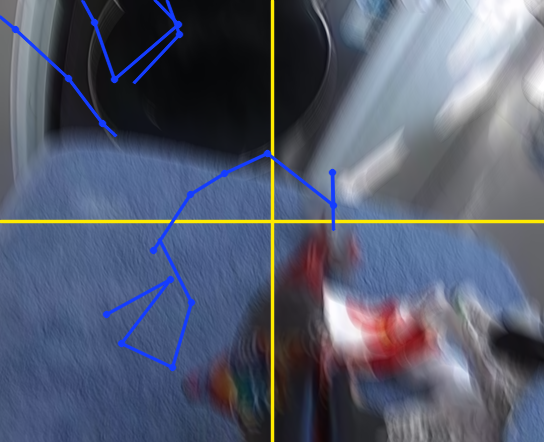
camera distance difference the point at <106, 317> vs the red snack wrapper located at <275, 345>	96mm
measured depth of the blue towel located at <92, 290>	237mm
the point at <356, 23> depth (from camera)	695mm
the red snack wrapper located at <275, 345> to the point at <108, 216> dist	217mm
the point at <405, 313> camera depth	275mm
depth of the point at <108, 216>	292mm
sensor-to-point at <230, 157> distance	836mm
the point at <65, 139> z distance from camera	730mm
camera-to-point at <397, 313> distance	276mm
